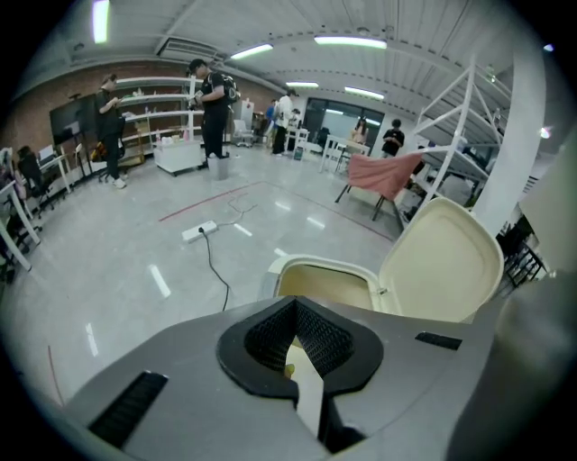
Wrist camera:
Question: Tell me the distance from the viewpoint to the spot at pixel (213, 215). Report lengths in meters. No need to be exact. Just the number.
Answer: 0.95

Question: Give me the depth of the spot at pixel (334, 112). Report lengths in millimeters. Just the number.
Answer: 4418

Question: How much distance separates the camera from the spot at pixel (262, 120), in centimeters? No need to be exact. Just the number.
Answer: 412

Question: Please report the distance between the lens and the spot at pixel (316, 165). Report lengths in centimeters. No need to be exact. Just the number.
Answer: 319

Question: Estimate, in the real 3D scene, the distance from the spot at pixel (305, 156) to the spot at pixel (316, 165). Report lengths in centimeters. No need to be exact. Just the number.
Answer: 117

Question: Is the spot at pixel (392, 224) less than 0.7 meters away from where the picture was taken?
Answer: No.

